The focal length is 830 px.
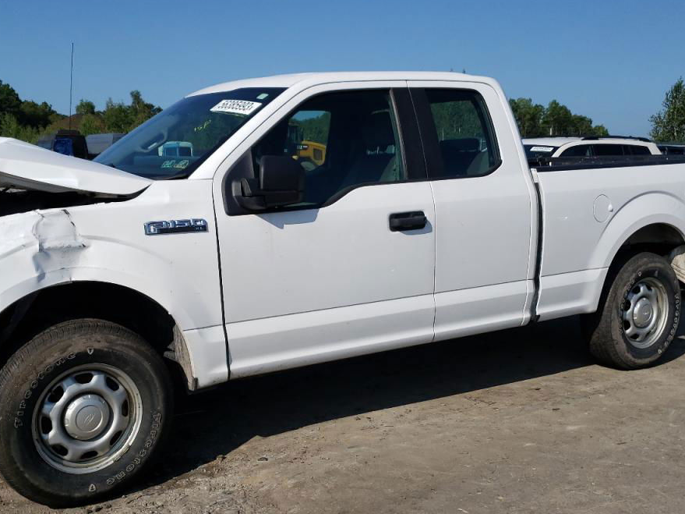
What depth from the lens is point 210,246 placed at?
164 inches

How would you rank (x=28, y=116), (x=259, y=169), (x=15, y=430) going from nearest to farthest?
(x=15, y=430), (x=259, y=169), (x=28, y=116)

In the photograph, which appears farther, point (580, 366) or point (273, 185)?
point (580, 366)

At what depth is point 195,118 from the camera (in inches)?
192

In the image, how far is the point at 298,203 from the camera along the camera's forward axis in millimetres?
4458

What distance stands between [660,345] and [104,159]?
168 inches

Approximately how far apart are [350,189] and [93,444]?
1.96m

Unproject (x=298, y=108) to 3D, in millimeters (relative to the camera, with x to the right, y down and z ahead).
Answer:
(-247, -827, 4651)

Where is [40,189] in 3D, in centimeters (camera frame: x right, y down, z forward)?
(-143, -32, 383)

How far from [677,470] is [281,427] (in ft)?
7.34

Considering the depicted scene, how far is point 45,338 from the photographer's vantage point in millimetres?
3803

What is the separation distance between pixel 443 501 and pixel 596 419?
165 cm

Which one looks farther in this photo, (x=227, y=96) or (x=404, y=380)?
(x=404, y=380)

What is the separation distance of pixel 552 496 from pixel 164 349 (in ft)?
7.01

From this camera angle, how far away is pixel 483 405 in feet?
18.2

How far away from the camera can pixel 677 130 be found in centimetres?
3574

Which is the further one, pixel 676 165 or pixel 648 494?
pixel 676 165

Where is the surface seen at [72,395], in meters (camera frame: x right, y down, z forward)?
(-1.30, 0.67, 3.88)

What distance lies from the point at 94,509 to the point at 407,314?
2.06 meters

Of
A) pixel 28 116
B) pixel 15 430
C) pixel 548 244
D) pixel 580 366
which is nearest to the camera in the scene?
pixel 15 430

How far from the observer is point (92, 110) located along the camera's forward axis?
55732 millimetres

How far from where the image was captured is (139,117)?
45.8m

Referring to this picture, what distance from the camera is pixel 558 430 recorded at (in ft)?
16.6
